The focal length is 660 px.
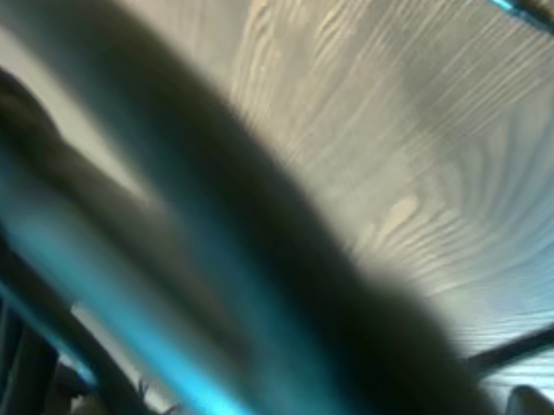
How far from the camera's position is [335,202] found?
567mm

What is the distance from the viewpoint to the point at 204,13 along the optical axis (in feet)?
1.582

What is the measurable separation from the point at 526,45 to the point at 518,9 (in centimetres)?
1.8

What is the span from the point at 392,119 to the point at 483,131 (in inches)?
2.73

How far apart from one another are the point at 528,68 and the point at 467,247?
0.191 meters

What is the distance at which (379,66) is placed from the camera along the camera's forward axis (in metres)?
0.370

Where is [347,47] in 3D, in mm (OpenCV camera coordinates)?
(42, -93, 380)

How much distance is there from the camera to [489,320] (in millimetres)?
518

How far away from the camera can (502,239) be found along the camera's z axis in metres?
0.413

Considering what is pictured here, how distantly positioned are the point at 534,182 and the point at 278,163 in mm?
284

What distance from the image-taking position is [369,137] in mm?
440

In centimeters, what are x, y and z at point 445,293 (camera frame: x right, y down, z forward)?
(14.0, 7.1, 54.1)

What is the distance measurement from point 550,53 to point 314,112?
0.720 ft

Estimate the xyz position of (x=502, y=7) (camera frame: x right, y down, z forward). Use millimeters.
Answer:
(97, -86, 273)

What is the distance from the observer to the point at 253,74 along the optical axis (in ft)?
1.641

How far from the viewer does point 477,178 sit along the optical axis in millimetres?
381

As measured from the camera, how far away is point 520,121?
1.041 ft
